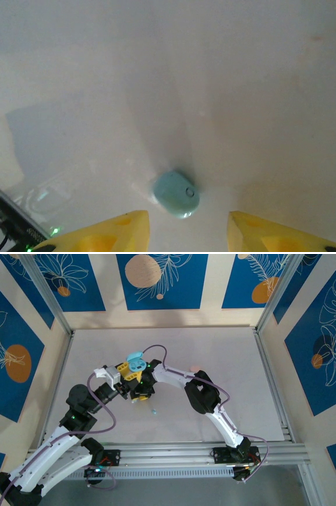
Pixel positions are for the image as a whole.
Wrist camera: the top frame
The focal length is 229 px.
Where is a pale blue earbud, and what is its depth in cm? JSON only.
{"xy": [176, 194], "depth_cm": 9.7}
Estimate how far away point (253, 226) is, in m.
0.076
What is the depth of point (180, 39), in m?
0.074
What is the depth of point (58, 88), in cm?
12.2
